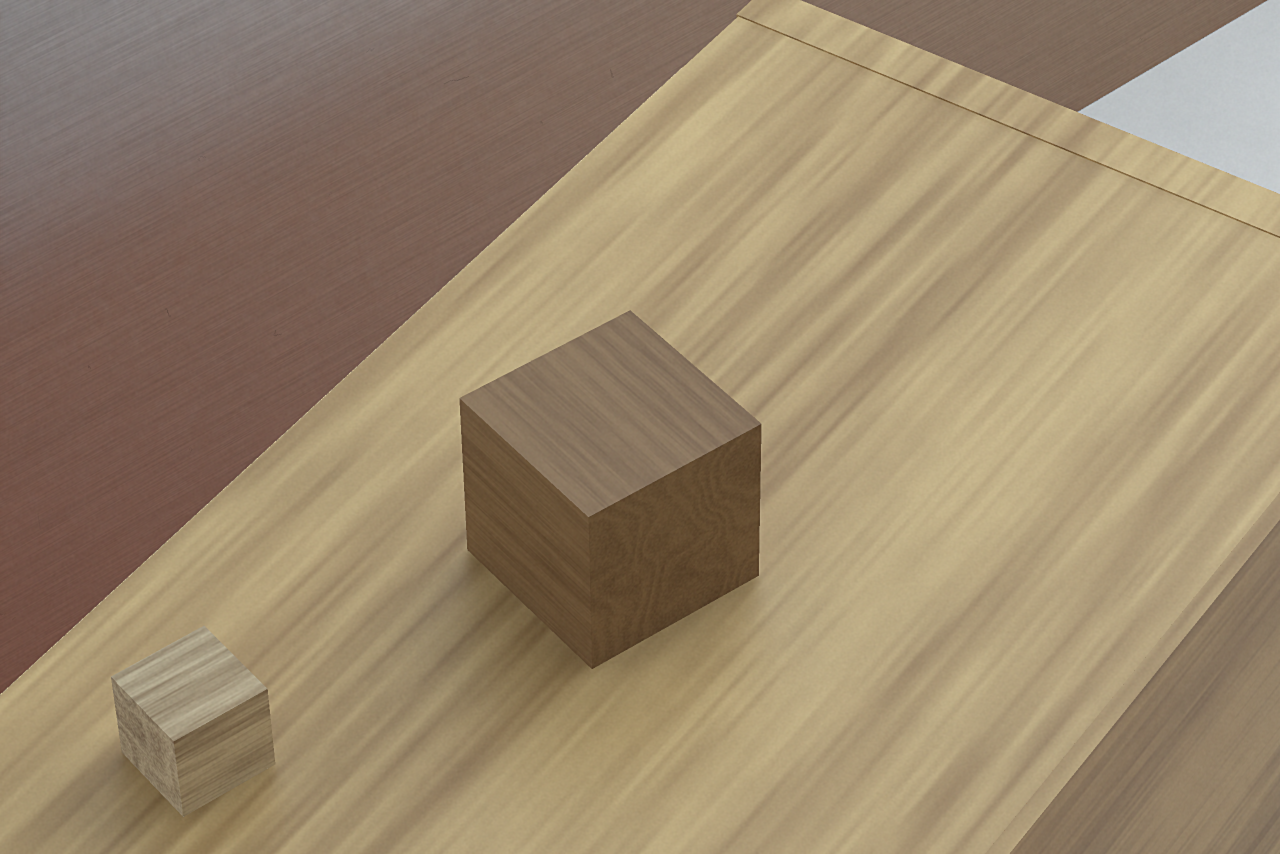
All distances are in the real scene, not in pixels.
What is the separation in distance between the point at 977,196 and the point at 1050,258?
1.07 inches

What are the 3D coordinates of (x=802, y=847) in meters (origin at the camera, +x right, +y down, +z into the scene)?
(0.032, 0.084, 0.800)

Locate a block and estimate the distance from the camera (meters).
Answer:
(193,720), 0.796 meters

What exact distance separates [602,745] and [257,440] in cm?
66.2

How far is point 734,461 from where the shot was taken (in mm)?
826

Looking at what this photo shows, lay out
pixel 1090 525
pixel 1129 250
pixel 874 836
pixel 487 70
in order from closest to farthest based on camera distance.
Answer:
1. pixel 874 836
2. pixel 1090 525
3. pixel 1129 250
4. pixel 487 70

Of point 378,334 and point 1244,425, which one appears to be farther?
point 378,334

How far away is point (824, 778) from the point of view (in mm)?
813

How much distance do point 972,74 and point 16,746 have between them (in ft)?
0.990

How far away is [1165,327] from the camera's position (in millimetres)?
912

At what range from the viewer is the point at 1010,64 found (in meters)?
1.666

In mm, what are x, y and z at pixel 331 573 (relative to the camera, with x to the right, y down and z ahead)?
(-66, 31, 857)

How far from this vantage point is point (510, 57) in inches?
56.96

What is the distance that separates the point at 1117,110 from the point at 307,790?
0.701m

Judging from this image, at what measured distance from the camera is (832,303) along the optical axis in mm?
919

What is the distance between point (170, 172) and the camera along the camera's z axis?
4.458ft

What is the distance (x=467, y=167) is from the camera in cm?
146.4

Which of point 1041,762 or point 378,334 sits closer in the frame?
point 1041,762
